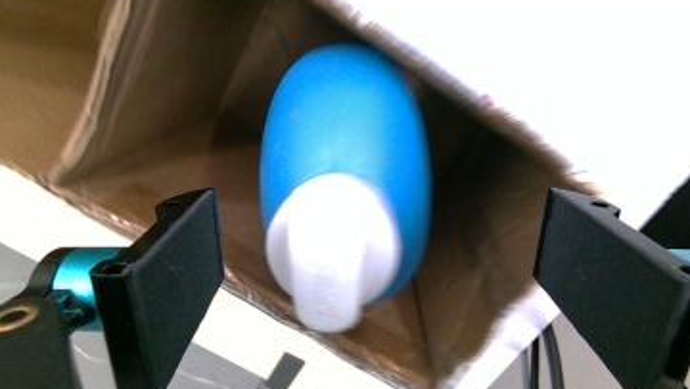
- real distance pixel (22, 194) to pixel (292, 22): 10.0 in
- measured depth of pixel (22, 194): 12.8 in
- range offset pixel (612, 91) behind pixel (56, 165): 5.3 in
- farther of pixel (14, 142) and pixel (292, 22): pixel (292, 22)
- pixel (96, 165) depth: 6.0 in
